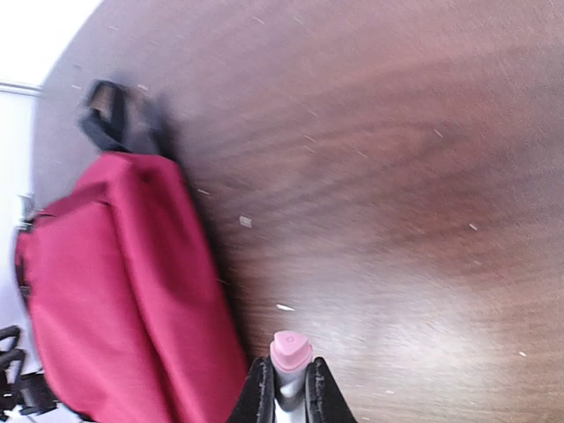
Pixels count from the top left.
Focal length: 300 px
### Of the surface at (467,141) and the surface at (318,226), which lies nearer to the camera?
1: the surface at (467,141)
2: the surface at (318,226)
1

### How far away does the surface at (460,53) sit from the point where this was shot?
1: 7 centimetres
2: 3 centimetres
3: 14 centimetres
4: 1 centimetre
3

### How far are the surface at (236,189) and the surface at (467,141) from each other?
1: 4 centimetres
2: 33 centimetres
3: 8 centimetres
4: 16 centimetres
4

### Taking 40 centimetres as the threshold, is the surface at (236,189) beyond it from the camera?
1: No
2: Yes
1

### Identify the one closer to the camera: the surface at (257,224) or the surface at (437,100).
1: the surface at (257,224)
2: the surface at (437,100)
2

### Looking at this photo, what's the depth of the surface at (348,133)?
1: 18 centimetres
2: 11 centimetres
1

